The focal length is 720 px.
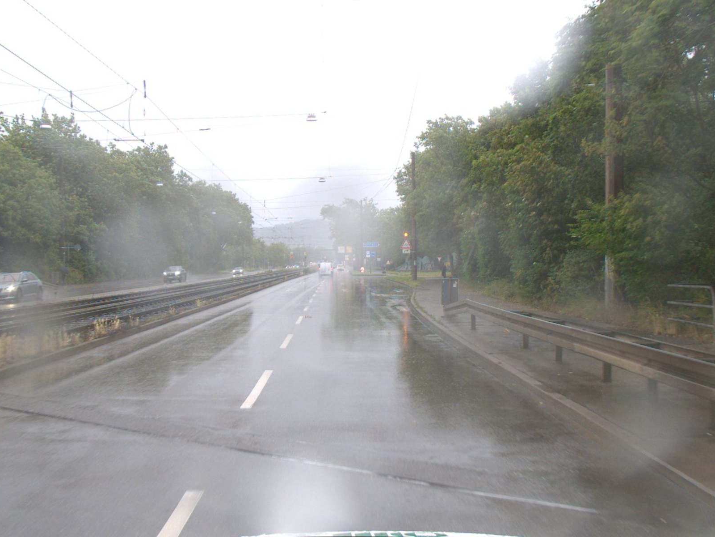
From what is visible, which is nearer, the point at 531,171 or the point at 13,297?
the point at 531,171

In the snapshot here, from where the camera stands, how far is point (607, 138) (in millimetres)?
17627

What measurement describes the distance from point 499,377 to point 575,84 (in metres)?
5.72

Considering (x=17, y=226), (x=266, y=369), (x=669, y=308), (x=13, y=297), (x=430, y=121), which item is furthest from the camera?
(x=430, y=121)

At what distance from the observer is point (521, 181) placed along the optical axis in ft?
76.1

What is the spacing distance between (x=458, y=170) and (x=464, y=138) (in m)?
4.90

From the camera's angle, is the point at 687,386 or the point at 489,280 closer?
the point at 687,386

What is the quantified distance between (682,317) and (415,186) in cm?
6266

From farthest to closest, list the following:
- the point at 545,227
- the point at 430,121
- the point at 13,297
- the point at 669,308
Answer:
1. the point at 430,121
2. the point at 13,297
3. the point at 545,227
4. the point at 669,308

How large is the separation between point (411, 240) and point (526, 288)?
43361mm

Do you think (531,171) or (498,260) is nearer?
(531,171)

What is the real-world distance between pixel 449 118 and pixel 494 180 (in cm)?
3460

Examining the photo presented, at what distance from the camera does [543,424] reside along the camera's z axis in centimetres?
717

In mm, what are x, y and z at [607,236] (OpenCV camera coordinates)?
(6034, -727, 17490)

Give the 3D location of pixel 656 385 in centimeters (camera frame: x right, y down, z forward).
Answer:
(359, 134, 869)

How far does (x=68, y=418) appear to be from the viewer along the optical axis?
7.42 meters

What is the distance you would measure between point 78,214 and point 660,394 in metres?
71.8

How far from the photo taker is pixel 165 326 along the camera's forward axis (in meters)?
18.2

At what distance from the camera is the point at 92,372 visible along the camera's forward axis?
10.5 meters

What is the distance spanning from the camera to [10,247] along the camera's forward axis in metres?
54.6

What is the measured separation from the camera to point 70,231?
71.3 metres

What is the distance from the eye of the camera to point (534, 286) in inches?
970

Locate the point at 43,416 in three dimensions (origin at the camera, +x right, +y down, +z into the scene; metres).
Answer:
(-3.26, 1.46, 7.48)
